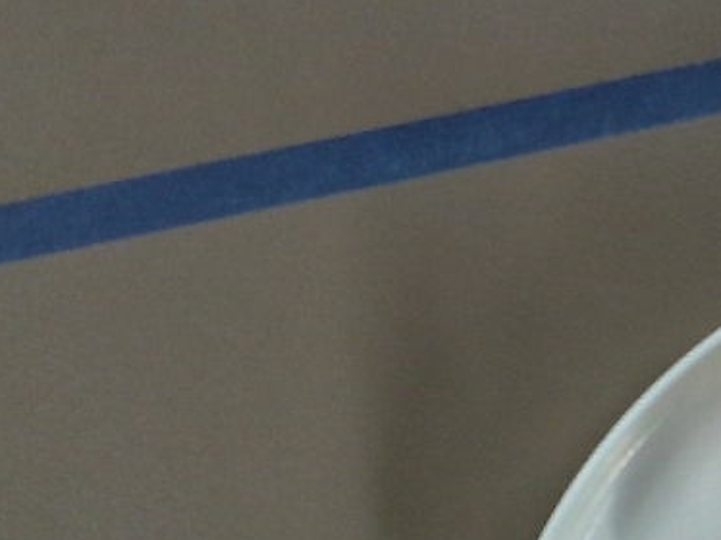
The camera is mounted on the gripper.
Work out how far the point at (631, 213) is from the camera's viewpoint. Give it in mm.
The camera is 160 millimetres from the point at (631, 213).
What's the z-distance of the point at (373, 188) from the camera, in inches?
Roughly 6.3 inches from the viewpoint.
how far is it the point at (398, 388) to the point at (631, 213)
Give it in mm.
Just about 53 millimetres.
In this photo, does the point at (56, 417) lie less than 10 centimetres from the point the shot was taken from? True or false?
False
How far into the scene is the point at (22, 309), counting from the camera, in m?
About 0.163 metres.
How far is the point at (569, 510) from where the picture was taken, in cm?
It's about 15.5 centimetres away.
